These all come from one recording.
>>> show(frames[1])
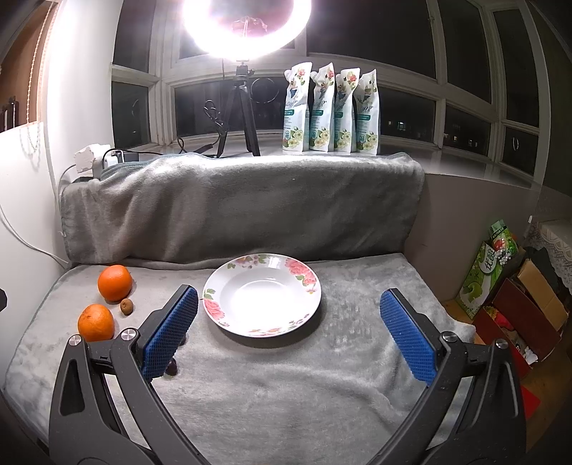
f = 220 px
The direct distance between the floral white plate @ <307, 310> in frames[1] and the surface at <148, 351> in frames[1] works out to 9.9 in.
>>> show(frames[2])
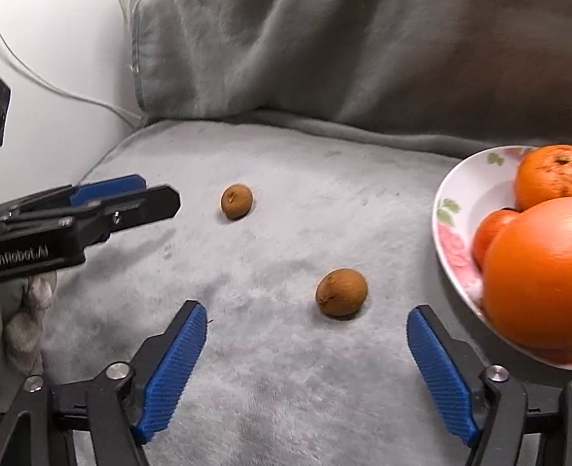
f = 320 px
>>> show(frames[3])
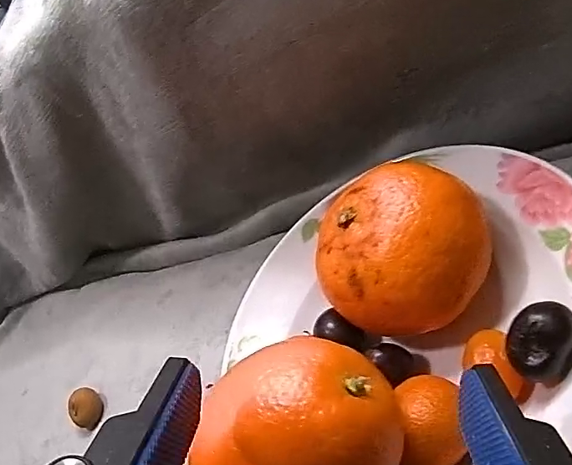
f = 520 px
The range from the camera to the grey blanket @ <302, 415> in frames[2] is 5.7 in.
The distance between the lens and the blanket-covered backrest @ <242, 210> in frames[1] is 14.5 in.
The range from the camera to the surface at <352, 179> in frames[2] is 10.1 in.
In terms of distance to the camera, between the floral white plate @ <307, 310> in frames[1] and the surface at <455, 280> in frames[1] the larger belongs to the surface at <455, 280> in frames[1].
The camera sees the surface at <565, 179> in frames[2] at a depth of 5.2 in.
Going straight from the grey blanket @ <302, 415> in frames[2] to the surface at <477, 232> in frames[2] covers 5.5 in.
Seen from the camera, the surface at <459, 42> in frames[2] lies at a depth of 7.0 in.
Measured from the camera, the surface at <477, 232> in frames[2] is 6.3 in away.
